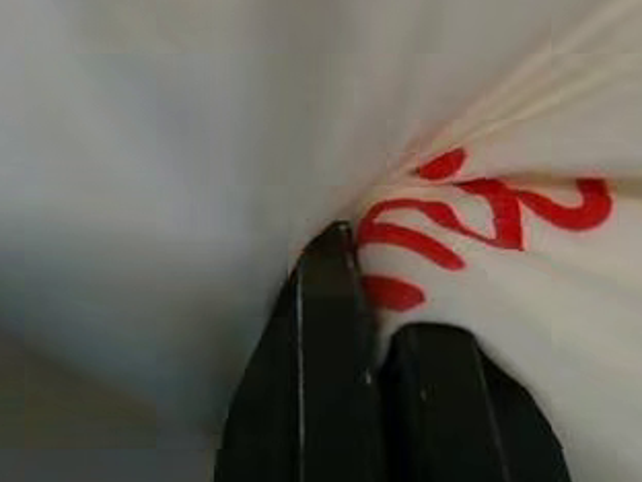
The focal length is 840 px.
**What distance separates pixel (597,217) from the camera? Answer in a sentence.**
The z-distance from the camera to pixel (597,217) is 10.1 cm.

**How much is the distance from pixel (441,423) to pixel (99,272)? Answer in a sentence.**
Between pixel (441,423) and pixel (99,272), the distance is 4.5 cm.

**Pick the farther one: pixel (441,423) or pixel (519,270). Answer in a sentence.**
Looking at pixel (441,423) and pixel (519,270), the one further back is pixel (519,270).

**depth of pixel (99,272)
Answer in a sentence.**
The distance from the camera to pixel (99,272) is 9.8 cm.

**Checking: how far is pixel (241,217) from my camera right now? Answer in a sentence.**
As far as I can tell, pixel (241,217) is 9.8 cm from the camera.

